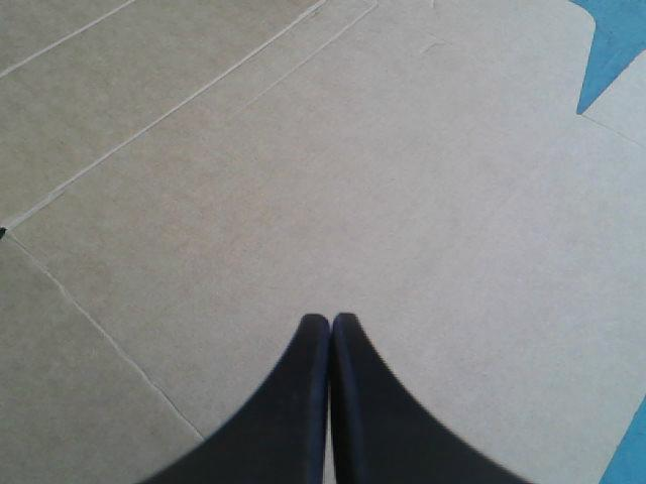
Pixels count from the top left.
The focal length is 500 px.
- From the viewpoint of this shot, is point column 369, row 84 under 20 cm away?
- No
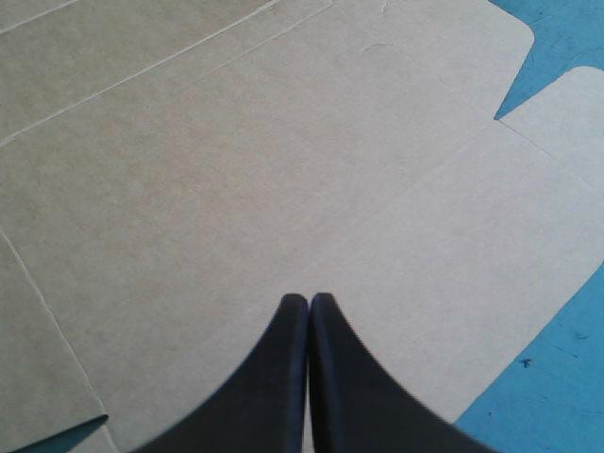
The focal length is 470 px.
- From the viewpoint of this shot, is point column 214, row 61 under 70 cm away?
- Yes
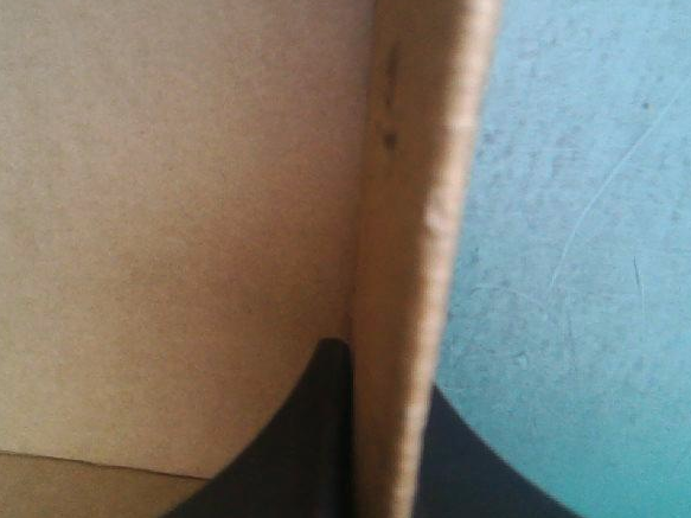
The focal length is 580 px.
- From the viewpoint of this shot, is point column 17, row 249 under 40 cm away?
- Yes
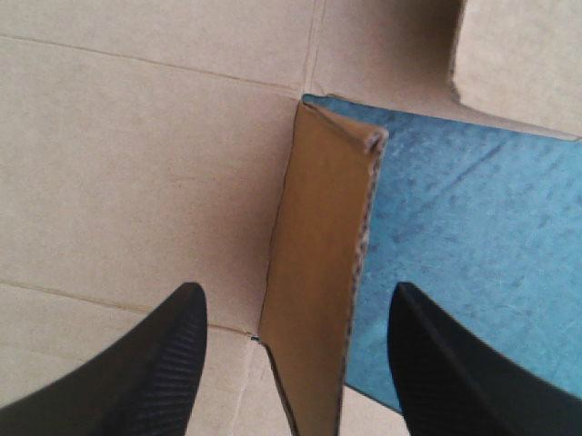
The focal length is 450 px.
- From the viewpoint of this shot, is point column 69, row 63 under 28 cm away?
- Yes
